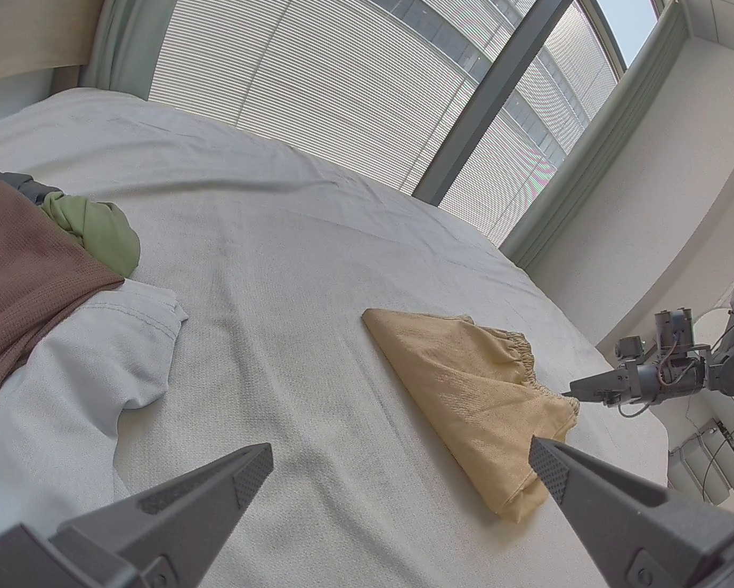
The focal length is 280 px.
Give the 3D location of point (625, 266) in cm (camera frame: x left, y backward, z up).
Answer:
(-168.3, -135.4, 20.4)

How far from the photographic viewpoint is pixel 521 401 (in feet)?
0.855

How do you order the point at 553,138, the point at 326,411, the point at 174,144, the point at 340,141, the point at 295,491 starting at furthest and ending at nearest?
the point at 553,138
the point at 340,141
the point at 174,144
the point at 326,411
the point at 295,491

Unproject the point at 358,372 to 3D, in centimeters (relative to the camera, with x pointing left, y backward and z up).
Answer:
(0.9, -27.0, -7.8)

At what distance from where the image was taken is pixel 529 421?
0.241 meters

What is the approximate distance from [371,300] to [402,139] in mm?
1137

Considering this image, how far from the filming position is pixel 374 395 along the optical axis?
0.255 meters

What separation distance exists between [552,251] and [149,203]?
221.5 cm

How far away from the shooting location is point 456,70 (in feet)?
3.491

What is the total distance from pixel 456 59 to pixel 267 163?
108.5 cm

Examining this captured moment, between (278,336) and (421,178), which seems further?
(421,178)

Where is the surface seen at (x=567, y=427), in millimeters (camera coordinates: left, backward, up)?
(-237, -258, -160)

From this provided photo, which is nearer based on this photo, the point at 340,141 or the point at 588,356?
the point at 588,356

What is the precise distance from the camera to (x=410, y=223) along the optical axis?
32.52 inches

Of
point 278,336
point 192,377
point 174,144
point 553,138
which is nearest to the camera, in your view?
point 192,377

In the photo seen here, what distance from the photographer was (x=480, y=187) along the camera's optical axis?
1468mm

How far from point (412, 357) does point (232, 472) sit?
0.223m

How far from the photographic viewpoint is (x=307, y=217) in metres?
0.492

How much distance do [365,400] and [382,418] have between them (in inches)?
0.92

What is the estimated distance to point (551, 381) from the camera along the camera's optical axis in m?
0.431

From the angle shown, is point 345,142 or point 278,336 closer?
point 278,336

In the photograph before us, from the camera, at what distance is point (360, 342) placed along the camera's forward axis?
306 millimetres

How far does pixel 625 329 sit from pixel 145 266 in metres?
2.503
